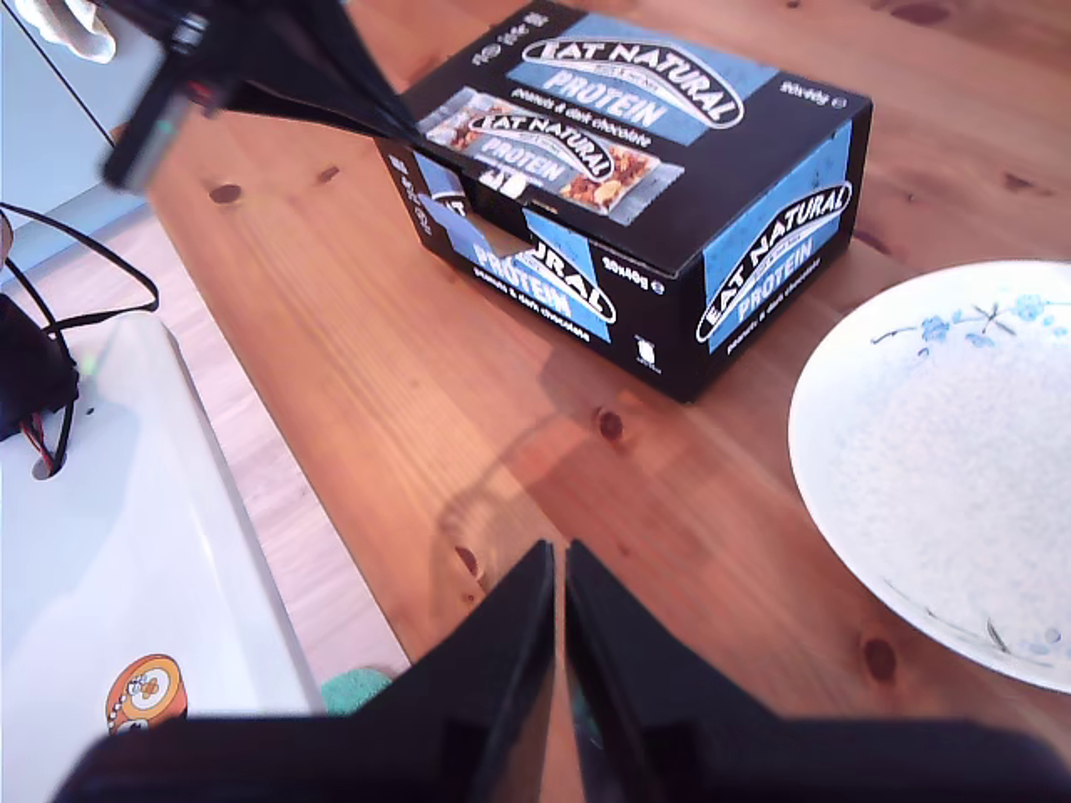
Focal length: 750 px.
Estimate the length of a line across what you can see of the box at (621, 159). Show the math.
Actual size ≈ 24.6 cm
Endpoints: (451, 59), (814, 274)
Apparent size = √((814 - 451)² + (274 - 59)²) = 422 px
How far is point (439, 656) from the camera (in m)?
0.09
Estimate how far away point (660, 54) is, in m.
0.41
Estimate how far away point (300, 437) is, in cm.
42.9
